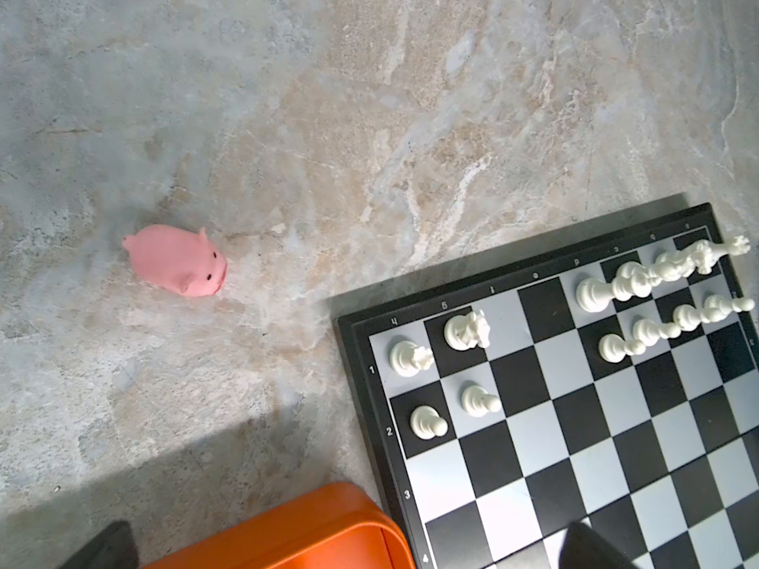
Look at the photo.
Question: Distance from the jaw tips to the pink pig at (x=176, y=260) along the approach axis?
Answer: around 14.0 centimetres

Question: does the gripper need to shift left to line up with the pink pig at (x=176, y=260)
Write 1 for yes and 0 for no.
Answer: 1

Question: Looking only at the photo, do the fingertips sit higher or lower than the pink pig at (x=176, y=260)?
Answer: lower

